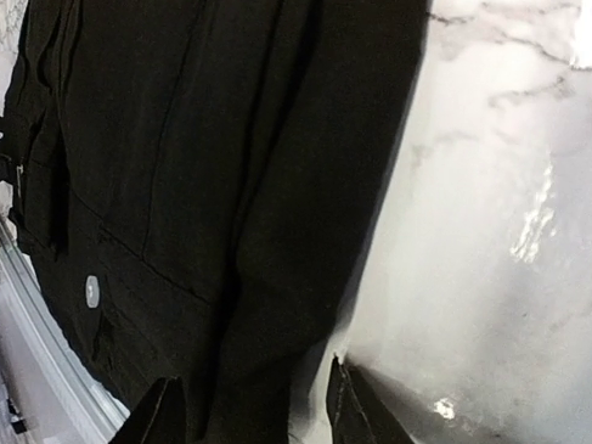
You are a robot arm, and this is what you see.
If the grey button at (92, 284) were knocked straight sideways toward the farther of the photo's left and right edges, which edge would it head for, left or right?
Right.
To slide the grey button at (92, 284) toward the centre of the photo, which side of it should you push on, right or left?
Left.
